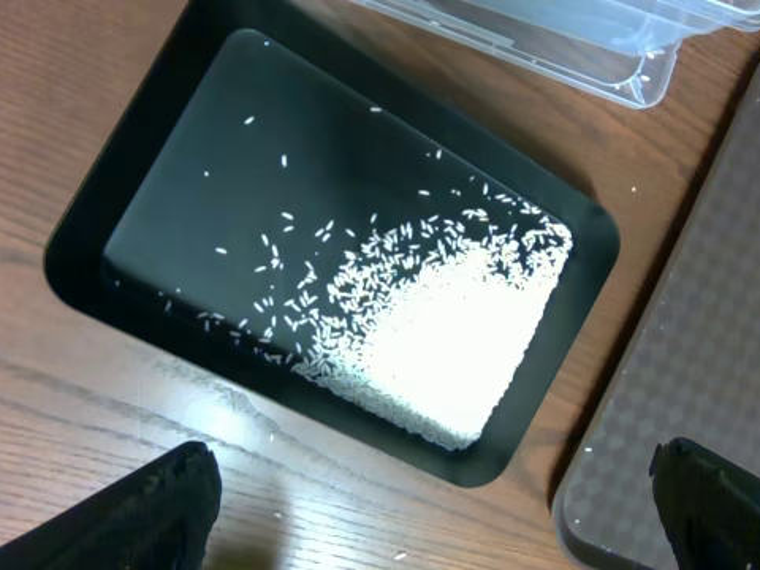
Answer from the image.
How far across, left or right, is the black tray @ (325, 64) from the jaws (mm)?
Left by 64 millimetres.

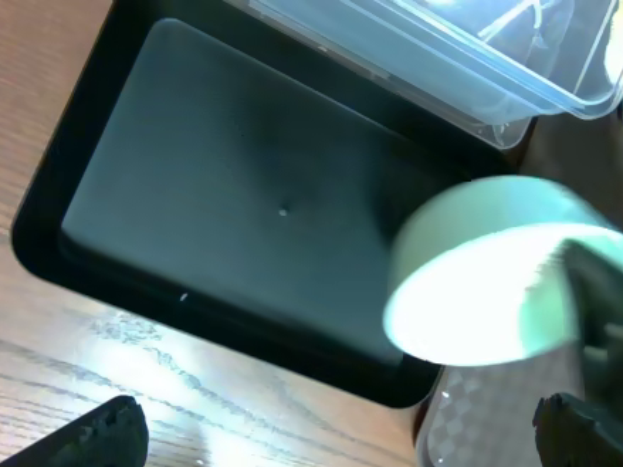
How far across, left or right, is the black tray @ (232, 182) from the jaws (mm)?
Left by 72 millimetres.

